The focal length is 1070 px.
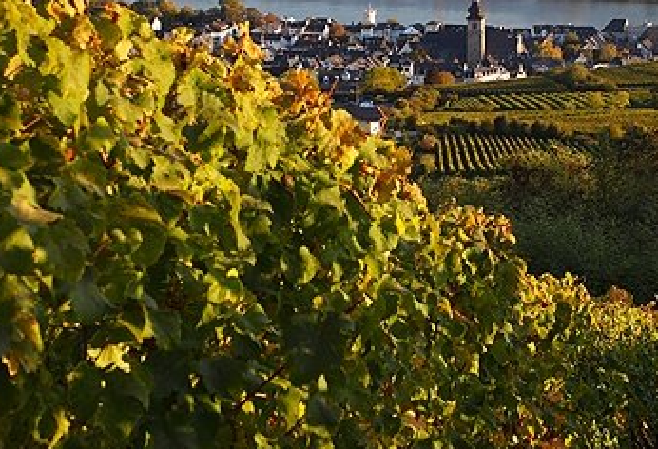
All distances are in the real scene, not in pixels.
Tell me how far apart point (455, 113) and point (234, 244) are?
61516mm

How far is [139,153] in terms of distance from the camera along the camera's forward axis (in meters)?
3.11

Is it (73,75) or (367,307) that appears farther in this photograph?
(367,307)

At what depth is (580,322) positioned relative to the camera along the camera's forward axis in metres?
10.3

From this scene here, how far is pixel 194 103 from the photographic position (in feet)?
13.6

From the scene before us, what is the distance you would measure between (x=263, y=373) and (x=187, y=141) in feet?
3.50

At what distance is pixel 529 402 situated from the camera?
7336 millimetres

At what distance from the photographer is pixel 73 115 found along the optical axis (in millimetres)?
2722

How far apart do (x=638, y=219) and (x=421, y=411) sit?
37.3 metres

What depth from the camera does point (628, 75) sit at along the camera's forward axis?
7417 cm

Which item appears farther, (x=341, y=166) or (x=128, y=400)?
(x=341, y=166)

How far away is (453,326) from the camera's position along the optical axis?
18.8 ft

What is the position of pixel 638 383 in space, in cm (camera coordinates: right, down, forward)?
(382, 197, 1307)

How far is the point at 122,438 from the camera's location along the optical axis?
255cm

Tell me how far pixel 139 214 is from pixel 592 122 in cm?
5978

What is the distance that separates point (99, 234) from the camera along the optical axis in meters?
2.81

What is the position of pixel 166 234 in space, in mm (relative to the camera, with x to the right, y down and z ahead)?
(-429, 26, 2929)

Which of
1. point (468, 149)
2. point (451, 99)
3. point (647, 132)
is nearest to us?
point (647, 132)

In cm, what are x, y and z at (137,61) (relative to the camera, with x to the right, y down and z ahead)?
(-69, -59, 397)

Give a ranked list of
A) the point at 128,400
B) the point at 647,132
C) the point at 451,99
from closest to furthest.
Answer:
the point at 128,400 → the point at 647,132 → the point at 451,99

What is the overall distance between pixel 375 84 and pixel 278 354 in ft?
226

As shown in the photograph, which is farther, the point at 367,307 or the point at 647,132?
the point at 647,132

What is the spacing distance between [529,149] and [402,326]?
5209 cm
